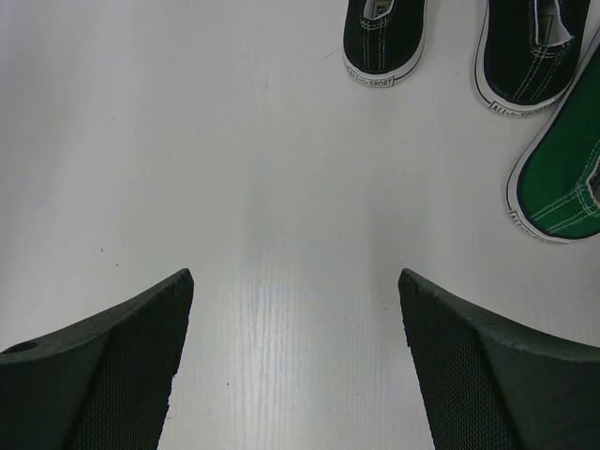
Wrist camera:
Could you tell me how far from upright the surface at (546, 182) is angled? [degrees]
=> 24 degrees
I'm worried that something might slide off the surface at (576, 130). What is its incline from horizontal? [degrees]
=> 46 degrees
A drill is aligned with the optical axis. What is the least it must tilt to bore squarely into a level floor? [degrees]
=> 18 degrees
